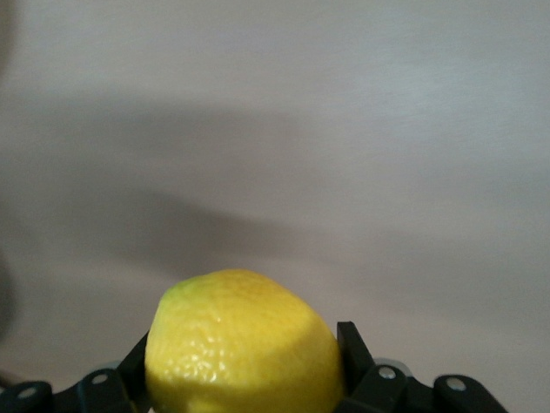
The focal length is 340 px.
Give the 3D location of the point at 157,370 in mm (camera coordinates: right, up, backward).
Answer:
(-40, -56, -114)

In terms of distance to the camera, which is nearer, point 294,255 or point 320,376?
point 320,376

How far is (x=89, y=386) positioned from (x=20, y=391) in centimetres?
1.8

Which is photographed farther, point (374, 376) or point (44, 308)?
point (44, 308)

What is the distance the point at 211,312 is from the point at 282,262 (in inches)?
5.32

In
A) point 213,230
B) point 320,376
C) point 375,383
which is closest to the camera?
point 375,383

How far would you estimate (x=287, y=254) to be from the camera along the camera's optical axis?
0.257 meters

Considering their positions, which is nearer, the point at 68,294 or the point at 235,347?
the point at 235,347

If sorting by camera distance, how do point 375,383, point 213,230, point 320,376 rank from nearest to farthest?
point 375,383
point 320,376
point 213,230

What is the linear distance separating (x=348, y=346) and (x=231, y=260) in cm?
14.7

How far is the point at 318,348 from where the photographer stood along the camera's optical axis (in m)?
0.130

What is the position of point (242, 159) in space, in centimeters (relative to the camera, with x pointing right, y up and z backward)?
(-2.3, 3.4, -23.9)

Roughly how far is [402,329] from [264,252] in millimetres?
128

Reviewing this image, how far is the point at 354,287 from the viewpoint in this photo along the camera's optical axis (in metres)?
0.261

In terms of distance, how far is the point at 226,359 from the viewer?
115 millimetres

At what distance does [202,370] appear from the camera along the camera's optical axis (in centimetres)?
11.3

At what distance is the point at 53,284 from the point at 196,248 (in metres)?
0.136

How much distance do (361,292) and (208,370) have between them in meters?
0.174

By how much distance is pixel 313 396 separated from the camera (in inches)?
4.60

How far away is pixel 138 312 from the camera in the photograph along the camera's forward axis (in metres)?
0.283

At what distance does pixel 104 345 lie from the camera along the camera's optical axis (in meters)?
0.301

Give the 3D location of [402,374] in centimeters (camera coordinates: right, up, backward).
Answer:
(4.1, -5.4, -10.6)

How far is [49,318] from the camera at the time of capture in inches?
11.75
